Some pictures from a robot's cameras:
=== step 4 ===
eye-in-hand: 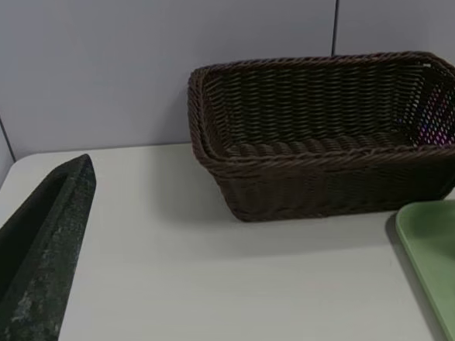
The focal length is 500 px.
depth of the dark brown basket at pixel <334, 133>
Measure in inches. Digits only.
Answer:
24.4
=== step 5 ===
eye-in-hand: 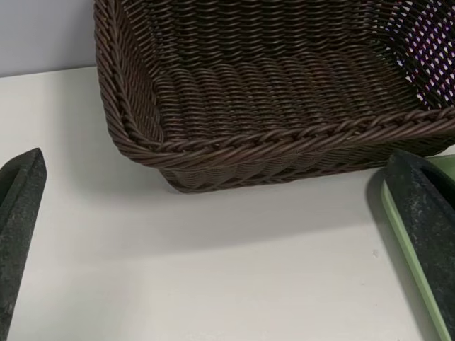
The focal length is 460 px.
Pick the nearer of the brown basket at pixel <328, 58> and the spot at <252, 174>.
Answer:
spot at <252, 174>
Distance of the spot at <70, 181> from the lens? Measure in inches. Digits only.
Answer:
14.3
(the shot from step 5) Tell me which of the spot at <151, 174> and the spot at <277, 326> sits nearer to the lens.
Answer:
spot at <277, 326>
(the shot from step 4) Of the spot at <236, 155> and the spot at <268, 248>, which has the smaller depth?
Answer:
spot at <268, 248>
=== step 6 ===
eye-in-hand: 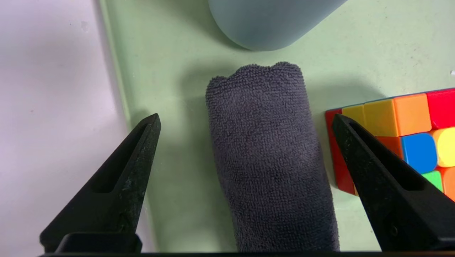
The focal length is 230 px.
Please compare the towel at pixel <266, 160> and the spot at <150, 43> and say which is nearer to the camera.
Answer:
towel at pixel <266, 160>
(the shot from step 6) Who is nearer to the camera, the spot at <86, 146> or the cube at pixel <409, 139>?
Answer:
cube at pixel <409, 139>
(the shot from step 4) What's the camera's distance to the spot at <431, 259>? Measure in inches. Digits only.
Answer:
18.1
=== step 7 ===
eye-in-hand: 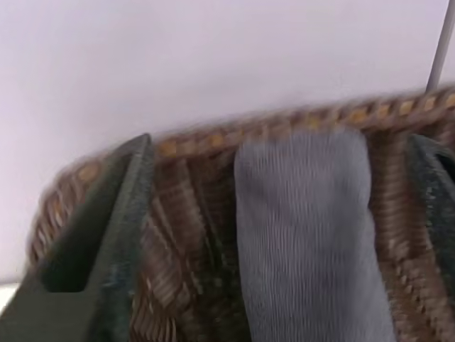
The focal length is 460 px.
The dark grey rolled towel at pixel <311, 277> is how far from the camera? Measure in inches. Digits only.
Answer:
7.2
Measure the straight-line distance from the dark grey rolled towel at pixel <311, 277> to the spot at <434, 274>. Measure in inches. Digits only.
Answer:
3.8
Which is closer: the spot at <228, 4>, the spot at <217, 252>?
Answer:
spot at <228, 4>
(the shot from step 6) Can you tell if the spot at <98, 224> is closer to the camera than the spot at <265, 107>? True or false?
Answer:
true
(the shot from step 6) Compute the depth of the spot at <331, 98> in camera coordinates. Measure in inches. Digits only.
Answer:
6.3
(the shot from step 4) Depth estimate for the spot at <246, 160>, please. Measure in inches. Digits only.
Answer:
17.2
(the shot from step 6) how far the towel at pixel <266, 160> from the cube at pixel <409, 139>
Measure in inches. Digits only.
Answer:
2.7
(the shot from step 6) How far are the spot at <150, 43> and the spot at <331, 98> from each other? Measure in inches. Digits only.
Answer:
5.0
